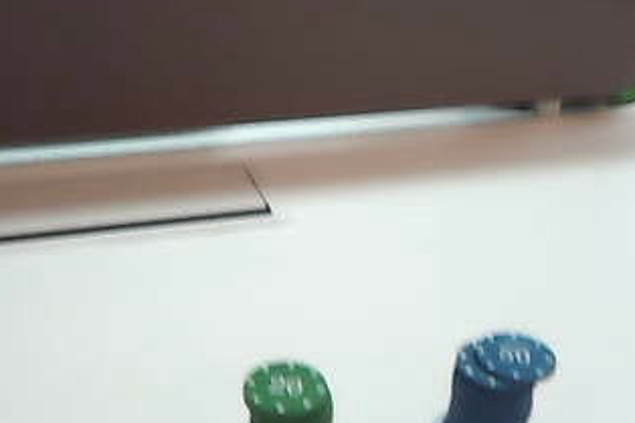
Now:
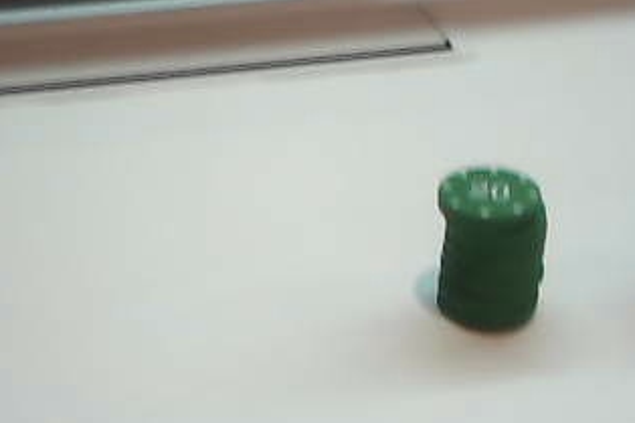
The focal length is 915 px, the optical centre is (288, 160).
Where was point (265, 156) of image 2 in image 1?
[97, 328]
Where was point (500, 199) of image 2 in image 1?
[294, 394]
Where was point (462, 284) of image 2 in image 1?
out of view
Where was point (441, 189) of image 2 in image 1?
[246, 384]
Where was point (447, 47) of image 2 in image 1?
[267, 211]
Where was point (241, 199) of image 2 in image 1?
[74, 374]
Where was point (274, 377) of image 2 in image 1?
out of view
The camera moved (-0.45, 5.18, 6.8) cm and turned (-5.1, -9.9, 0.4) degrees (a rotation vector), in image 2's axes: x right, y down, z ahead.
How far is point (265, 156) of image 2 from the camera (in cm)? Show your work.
In image 1: (97, 328)
Lens distortion: small
Without the rotation = (97, 328) rotated by (5.1, 9.9, -0.4) degrees = (260, 243)
Shift in y = 243 - 156 = 87 px
Pixels from centre = 243 - 160 = 83 px
Depth = (focal length · move down - pixels from centre · move ahead) / shift = (915 · 5.18 - 83 · 6.8) / 87 = (4739.7 - 564.4) / 87 = 4175.3 / 87 = 48.0 cm
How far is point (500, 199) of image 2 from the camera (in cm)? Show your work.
In image 1: (294, 394)
Lens distortion: small
Without the rotation = (294, 394) rotated by (5.1, 9.9, -0.4) degrees = (454, 311)
Shift in y = 311 - 199 = 112 px
Pixels from centre = 311 - 160 = 151 px
Depth = (focal length · move down - pixels from centre · move ahead) / shift = (915 · 5.18 - 151 · 6.8) / 112 = (4739.7 - 1026.8) / 112 = 3712.9 / 112 = 33.2 cm
